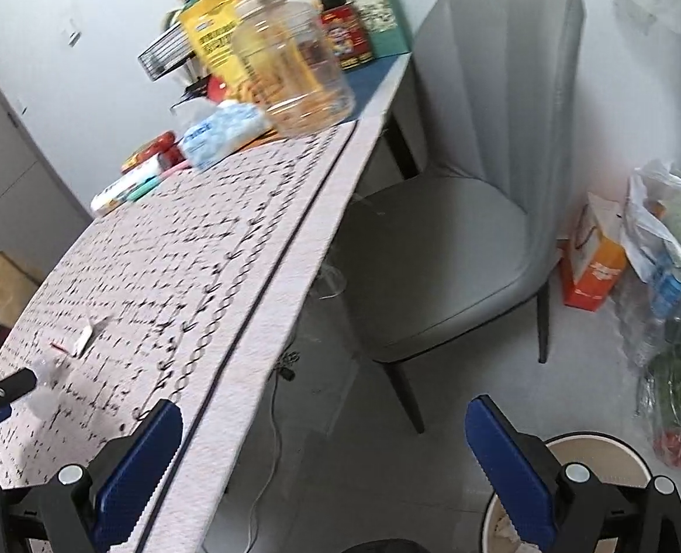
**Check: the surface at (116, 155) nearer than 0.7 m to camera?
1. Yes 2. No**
2

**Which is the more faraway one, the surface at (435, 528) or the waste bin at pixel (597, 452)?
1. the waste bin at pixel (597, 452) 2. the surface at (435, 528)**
2

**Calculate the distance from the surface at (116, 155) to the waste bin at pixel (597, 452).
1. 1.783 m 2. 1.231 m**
1

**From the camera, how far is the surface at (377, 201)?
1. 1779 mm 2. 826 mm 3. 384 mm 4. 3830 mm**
2

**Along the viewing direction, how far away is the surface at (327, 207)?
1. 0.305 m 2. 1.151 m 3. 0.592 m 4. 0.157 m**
1

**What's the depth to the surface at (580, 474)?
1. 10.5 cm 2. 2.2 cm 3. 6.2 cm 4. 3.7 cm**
3

